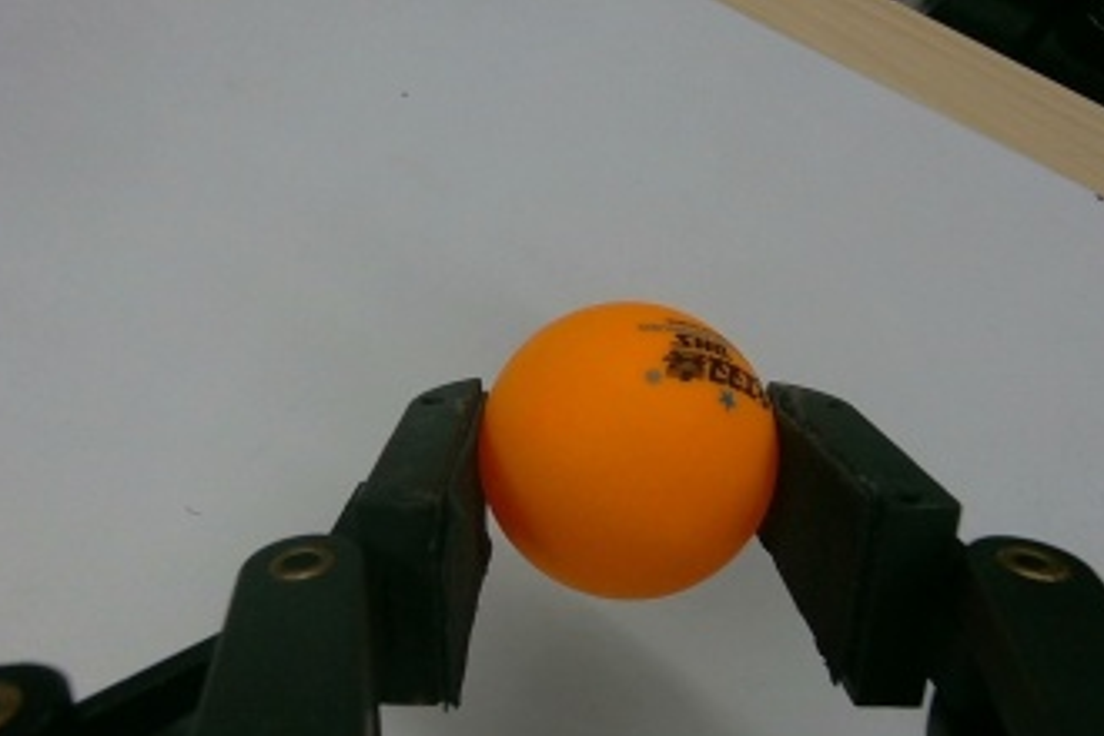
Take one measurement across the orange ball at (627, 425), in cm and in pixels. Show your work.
True span ≈ 3.5 cm
Edges: (627, 302), (627, 597)
Span in pixels = 597 - 302 = 295 px
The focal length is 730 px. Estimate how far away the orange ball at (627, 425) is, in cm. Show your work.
Depth = focal length * true span / span in pixels = 730 * 3.5 / 295 = 8.7 cm
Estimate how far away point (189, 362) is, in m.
0.168
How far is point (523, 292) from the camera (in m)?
0.188
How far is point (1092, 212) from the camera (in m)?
0.228
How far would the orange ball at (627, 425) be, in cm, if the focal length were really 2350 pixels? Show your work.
Depth = focal length * true span / span in pixels = 2350 * 3.5 / 295 = 27.9 cm
